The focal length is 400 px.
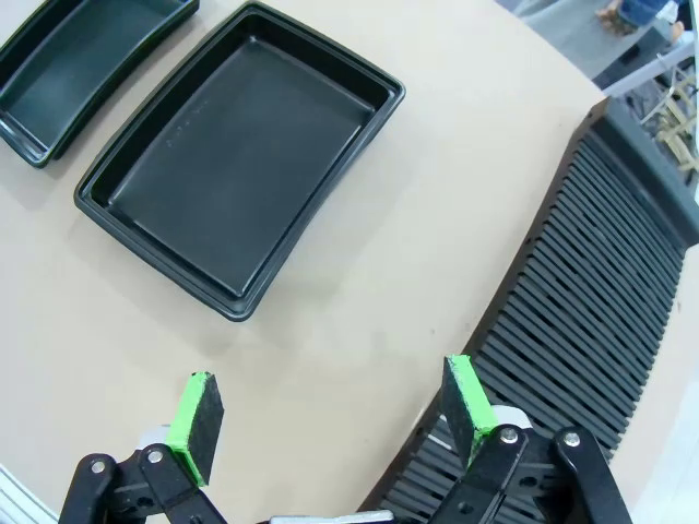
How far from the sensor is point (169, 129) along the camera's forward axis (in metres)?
0.24

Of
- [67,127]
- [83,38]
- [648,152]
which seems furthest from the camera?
[648,152]

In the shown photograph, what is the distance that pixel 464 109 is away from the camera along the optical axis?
29.3cm

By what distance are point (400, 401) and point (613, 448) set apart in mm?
211

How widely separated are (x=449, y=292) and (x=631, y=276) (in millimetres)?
181

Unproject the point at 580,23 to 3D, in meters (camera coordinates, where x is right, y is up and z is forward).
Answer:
(0.505, 0.545, 0.646)

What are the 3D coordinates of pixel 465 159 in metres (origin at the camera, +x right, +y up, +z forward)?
(0.088, 0.084, 0.286)

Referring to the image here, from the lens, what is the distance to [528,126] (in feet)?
1.00

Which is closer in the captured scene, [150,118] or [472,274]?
[150,118]

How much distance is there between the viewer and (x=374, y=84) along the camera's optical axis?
25.3cm

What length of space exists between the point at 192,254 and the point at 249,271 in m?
0.04

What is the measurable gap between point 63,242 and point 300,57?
0.705ft

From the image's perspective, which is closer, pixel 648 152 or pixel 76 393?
pixel 76 393

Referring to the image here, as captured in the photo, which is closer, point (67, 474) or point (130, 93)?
point (67, 474)

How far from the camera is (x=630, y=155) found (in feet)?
0.93

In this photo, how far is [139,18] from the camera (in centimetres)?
24.6

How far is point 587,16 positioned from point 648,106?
52.68 inches

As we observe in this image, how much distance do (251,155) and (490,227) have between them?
0.18 meters

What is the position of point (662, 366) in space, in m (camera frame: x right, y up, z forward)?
(0.323, -0.099, 0.312)

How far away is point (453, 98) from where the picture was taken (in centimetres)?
29.2

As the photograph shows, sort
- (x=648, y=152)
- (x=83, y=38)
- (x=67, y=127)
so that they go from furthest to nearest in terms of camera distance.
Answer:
1. (x=648, y=152)
2. (x=83, y=38)
3. (x=67, y=127)

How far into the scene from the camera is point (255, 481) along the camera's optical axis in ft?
0.75

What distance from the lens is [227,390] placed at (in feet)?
0.76
